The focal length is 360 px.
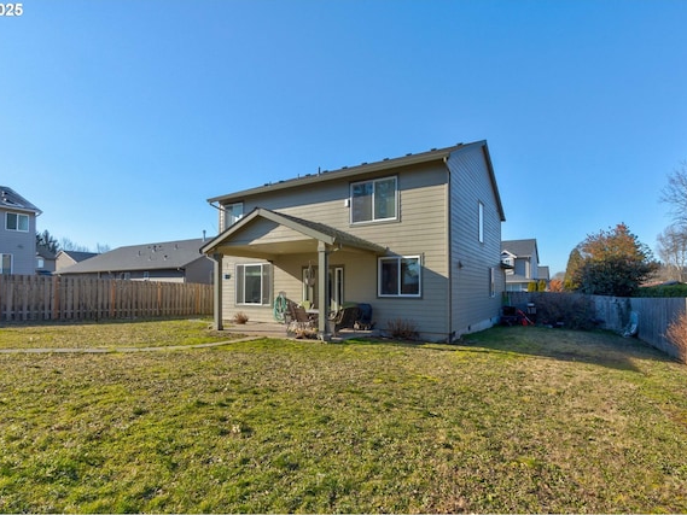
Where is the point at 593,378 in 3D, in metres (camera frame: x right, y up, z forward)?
(4.51, -2.17, 6.41)

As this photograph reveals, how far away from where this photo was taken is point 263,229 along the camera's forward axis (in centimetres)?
1065

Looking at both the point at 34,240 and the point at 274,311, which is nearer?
the point at 274,311

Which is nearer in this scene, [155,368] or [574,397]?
[574,397]

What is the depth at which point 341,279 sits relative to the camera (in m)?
12.6

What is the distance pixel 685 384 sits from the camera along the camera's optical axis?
6116 mm

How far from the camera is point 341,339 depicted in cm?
1009

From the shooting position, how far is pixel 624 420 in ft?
14.0

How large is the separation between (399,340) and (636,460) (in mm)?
7382

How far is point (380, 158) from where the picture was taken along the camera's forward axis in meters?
12.9

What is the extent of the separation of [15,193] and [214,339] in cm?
2516

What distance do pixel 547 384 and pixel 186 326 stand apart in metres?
12.0

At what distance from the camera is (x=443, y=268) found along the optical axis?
1058 cm

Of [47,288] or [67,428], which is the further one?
[47,288]

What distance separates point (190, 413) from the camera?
13.8ft

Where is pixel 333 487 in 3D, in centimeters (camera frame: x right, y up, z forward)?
(-7, -173, 273)

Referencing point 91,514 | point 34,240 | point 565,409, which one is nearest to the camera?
point 91,514

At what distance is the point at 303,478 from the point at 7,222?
2963 centimetres

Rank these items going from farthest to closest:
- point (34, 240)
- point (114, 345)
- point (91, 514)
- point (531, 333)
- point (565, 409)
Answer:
point (34, 240) > point (531, 333) > point (114, 345) > point (565, 409) > point (91, 514)

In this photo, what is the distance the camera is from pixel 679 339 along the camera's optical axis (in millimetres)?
7004

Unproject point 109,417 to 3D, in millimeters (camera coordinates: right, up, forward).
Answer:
(-2530, -1735, 4005)

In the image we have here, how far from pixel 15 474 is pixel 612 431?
5.62 metres

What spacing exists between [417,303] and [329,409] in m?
6.96
